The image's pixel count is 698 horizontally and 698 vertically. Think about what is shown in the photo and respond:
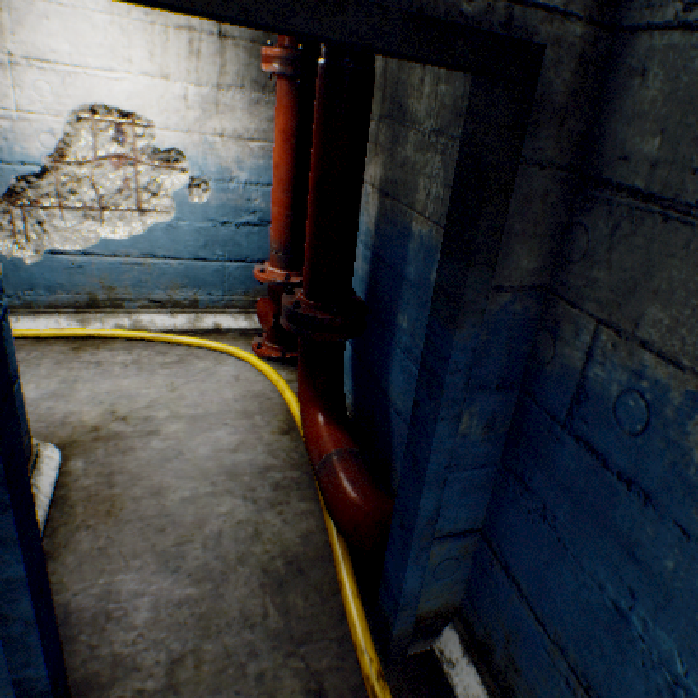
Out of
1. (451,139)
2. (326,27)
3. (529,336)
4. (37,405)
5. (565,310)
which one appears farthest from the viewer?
(37,405)

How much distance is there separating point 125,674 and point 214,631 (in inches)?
12.9

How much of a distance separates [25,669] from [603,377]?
1760mm

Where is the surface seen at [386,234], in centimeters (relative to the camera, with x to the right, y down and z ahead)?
(21, -60, 275)

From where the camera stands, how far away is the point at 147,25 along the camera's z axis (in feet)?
12.4

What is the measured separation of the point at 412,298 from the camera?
8.07 feet

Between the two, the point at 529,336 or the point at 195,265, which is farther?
the point at 195,265

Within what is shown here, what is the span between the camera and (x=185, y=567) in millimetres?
2485

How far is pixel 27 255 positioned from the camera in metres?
4.23

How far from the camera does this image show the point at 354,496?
7.95ft

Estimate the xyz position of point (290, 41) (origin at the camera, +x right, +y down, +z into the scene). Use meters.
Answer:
(-0.35, -1.96, 3.45)

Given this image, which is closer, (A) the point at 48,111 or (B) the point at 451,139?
(B) the point at 451,139

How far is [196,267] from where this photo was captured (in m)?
4.60

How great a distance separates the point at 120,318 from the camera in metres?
4.58

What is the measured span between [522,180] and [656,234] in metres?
0.37

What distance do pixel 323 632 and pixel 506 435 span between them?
1.19m

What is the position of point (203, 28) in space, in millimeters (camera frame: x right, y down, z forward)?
(-988, -2238, 3857)

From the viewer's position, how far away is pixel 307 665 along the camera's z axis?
2.09 meters

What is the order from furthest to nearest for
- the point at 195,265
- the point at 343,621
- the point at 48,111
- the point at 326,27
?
1. the point at 195,265
2. the point at 48,111
3. the point at 343,621
4. the point at 326,27

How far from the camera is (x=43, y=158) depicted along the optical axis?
3984mm

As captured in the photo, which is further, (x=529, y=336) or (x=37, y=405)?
(x=37, y=405)

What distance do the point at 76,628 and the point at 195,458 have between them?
111cm

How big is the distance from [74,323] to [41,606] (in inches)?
131
